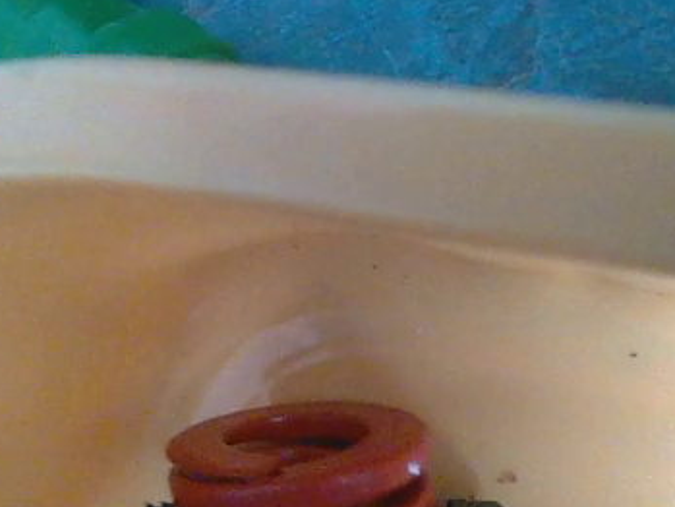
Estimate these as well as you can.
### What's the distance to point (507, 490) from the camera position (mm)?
90 mm

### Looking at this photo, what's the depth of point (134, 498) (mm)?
103 mm

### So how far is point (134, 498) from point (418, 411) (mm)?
43 mm

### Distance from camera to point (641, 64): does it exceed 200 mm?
no

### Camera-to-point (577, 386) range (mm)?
87 mm

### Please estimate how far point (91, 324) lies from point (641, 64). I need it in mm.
69 mm

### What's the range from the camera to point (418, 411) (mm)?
93 mm

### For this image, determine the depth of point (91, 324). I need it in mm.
90 mm

